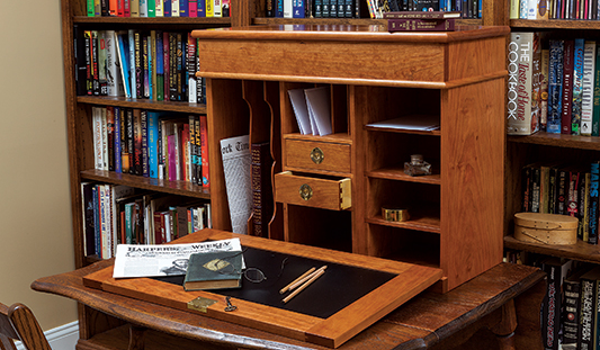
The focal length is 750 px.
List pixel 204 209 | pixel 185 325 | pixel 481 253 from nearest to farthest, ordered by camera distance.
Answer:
pixel 185 325, pixel 481 253, pixel 204 209

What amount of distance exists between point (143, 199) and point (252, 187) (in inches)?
36.3

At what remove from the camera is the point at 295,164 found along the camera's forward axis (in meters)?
1.93

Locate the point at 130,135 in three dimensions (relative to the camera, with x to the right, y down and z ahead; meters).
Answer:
(-0.65, -0.15, 2.85)

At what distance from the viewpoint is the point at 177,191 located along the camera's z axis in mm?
2641

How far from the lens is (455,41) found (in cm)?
160

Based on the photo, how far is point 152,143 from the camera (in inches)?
110

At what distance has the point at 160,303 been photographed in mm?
1591

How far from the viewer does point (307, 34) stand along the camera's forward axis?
5.81 ft

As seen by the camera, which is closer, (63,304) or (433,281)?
(433,281)

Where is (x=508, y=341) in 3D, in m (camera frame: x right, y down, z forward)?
(0.51, 0.41, 1.82)

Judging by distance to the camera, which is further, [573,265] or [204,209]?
[204,209]

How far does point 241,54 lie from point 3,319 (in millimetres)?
943

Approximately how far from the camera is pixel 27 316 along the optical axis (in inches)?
46.6

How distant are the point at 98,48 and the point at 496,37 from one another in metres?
1.66

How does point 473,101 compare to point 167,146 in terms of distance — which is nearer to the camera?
point 473,101

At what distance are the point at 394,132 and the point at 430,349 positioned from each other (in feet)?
1.79

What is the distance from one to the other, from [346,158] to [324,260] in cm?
26

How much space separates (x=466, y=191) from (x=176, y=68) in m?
1.31

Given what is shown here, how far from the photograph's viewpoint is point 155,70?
8.97 ft

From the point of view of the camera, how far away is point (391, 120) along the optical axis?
1.86 meters

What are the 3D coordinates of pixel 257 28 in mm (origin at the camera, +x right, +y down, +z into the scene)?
(-118, -403, 2061)

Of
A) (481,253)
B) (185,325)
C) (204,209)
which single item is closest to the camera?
(185,325)
